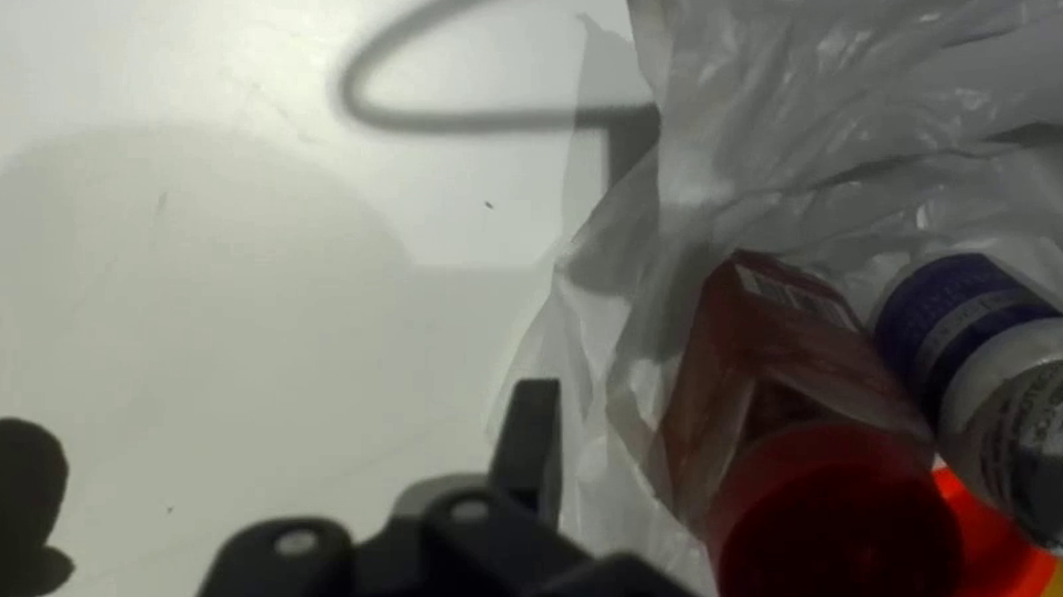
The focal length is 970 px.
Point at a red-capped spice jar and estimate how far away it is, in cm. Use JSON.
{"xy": [792, 429], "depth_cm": 17.9}
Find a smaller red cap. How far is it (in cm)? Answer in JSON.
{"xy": [828, 531], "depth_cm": 17.0}
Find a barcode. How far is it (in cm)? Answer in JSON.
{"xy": [763, 285], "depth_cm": 23.1}
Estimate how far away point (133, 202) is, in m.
0.25
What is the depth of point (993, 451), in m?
0.20
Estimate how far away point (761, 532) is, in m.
0.17
